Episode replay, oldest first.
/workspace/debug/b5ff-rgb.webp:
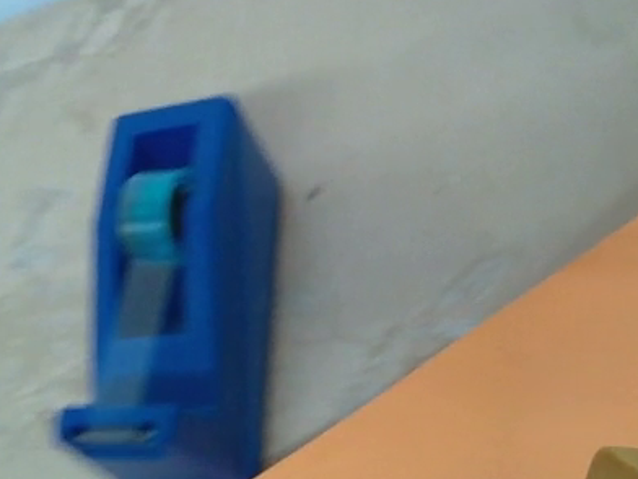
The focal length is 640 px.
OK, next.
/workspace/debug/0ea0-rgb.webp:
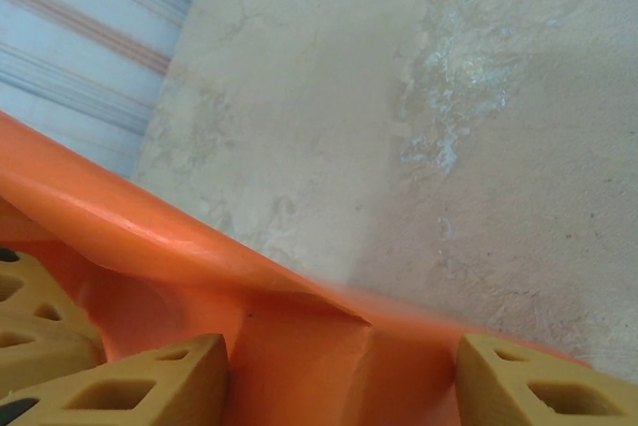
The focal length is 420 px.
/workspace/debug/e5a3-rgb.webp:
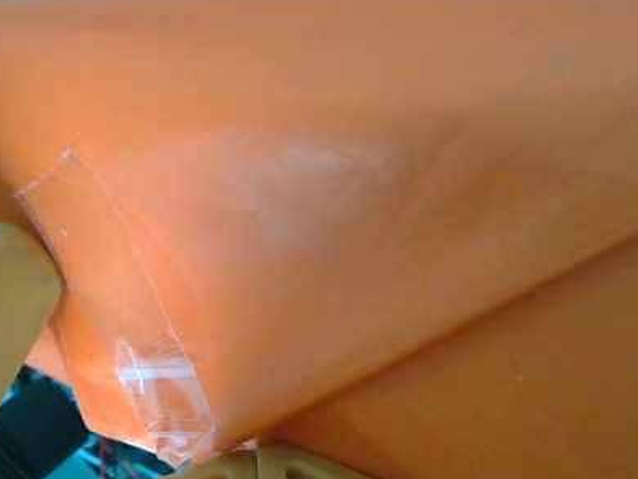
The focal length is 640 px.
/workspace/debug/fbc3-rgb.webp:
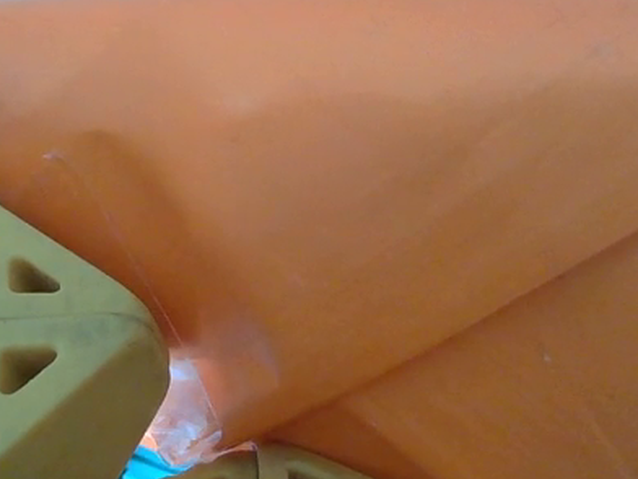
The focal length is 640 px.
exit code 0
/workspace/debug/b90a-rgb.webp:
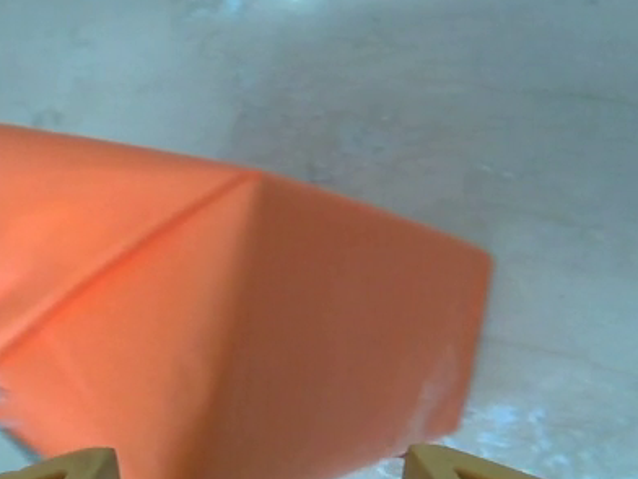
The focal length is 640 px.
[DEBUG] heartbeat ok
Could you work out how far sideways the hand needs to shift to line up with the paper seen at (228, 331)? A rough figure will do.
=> Left: 7 millimeters.
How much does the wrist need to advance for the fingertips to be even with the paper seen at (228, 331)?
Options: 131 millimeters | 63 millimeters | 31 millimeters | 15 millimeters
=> 31 millimeters
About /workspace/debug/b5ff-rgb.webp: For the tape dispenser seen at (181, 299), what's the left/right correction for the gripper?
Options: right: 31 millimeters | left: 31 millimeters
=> left: 31 millimeters
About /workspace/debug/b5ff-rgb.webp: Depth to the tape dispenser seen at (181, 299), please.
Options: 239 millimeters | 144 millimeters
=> 239 millimeters
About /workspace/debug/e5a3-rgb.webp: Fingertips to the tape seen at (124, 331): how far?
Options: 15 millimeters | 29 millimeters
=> 29 millimeters
